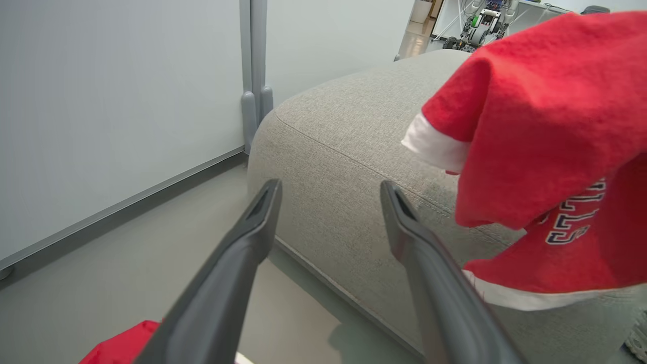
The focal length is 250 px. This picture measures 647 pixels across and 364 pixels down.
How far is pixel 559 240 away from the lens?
0.525ft

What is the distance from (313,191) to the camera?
1.134 ft

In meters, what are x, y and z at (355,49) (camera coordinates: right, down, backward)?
(0.117, -0.491, -0.978)

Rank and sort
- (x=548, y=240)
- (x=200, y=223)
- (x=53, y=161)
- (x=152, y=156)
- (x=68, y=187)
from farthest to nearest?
(x=200, y=223)
(x=152, y=156)
(x=68, y=187)
(x=53, y=161)
(x=548, y=240)

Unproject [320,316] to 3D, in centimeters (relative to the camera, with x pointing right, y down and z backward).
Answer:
(-1.0, 27.6, -46.9)

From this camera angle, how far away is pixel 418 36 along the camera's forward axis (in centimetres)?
378.2

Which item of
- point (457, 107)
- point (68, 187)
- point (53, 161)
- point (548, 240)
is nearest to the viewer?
point (457, 107)

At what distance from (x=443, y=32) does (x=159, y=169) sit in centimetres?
423.1

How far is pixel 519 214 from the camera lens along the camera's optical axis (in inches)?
5.29

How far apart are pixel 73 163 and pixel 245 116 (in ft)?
1.214

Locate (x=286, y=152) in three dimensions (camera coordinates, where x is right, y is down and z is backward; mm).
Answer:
(-58, -31, -364)

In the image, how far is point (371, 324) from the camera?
475 millimetres

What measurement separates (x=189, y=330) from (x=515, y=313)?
321mm

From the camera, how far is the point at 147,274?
0.469m

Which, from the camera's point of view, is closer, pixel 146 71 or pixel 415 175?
pixel 415 175

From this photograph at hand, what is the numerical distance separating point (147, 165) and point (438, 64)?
75.5 cm

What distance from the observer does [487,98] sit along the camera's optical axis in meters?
0.117

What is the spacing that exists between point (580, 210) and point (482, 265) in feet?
0.281

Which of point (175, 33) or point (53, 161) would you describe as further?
point (175, 33)

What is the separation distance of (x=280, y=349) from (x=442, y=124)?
17.88 inches

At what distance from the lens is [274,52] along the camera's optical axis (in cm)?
65.5

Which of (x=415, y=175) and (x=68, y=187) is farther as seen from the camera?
(x=68, y=187)

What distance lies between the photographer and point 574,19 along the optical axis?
112 millimetres
